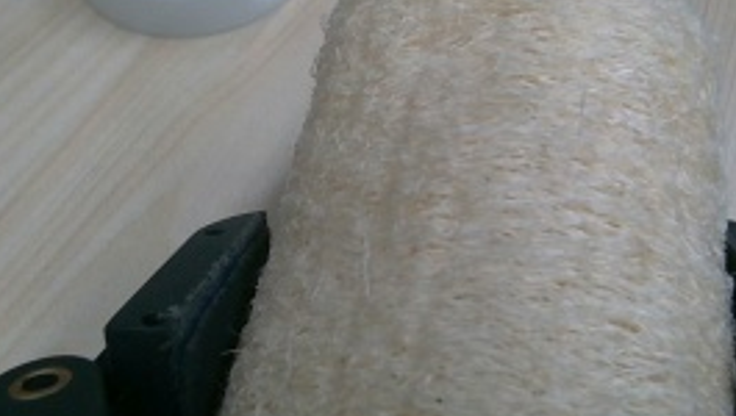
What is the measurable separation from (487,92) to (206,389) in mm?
48

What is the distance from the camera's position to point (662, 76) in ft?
0.24

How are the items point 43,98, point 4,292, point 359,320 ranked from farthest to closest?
point 43,98 → point 4,292 → point 359,320

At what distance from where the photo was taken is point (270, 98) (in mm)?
157

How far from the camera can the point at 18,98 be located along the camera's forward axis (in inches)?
6.25

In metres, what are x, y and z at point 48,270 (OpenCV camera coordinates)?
(-0.069, 0.014, 0.136)

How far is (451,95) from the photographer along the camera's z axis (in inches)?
2.72

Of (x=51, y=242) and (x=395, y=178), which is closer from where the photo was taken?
(x=395, y=178)

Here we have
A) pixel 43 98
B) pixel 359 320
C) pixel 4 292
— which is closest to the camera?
pixel 359 320

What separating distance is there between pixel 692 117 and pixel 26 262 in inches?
5.26

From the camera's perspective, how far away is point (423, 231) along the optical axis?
0.203 feet

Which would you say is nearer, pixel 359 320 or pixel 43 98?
pixel 359 320

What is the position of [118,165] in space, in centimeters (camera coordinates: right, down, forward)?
(-5.9, -1.0, 14.8)

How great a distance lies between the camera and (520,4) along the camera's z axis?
0.07 meters

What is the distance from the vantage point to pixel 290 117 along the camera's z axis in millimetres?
154

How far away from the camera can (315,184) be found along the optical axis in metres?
0.07

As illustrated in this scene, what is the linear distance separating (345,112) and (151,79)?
103 millimetres

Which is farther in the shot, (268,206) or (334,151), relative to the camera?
(268,206)

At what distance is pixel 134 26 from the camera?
0.543 feet

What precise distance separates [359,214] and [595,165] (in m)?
0.03

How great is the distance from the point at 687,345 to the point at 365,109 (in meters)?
0.04

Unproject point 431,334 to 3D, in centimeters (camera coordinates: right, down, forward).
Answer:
(0.6, 1.2, 5.6)

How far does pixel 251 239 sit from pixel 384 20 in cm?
3.6
